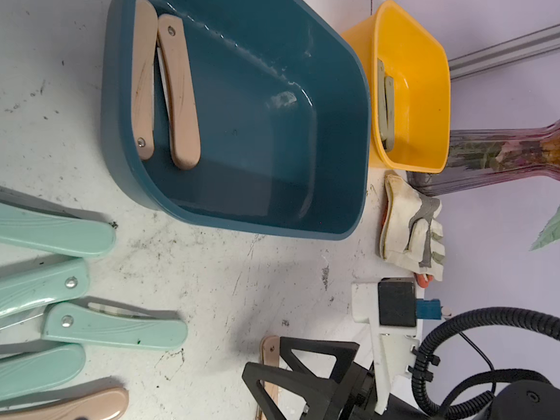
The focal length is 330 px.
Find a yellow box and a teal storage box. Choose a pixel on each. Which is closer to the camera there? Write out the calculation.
Yellow box: at (391, 39), depth ≈ 41.0 cm
Teal storage box: at (278, 178), depth ≈ 32.8 cm
Comparison: 32.8 < 41.0
Closer to the camera: teal storage box
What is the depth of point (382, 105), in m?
0.449
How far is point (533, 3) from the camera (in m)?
0.511
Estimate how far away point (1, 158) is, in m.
0.178
